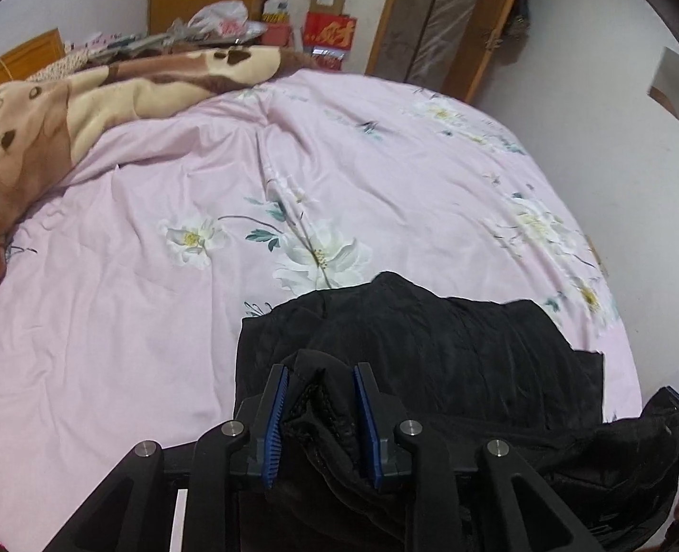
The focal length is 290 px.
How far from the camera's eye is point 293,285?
14.63 inches

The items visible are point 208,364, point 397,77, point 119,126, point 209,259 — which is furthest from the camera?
point 397,77

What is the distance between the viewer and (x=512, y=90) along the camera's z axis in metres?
1.638

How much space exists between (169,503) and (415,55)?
10.736ft

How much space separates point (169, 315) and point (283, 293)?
0.147 meters

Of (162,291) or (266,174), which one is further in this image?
(266,174)

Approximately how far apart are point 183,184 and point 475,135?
34.49 inches

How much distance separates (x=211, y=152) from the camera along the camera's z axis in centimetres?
48.1

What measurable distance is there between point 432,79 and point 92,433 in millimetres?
3424

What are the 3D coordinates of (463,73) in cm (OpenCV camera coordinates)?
(106.7, -172.1, 186.7)

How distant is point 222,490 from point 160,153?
0.597 m

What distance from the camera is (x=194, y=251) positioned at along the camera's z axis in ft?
1.181

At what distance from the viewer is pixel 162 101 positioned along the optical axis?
514mm

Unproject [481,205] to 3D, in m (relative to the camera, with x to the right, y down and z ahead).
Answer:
(0.300, -0.152, 0.555)

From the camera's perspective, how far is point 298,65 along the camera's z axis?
0.815 meters

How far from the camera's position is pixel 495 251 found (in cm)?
48.7

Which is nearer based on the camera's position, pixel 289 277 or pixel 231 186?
pixel 289 277

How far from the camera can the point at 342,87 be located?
2.630ft

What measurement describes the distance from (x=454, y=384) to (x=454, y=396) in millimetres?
10

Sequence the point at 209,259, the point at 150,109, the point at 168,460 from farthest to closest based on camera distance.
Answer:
1. the point at 150,109
2. the point at 209,259
3. the point at 168,460

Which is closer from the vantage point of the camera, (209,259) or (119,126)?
(209,259)

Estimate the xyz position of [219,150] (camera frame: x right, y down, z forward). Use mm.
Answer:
(-222, -240, 483)

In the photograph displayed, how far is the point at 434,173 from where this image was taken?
0.584 m
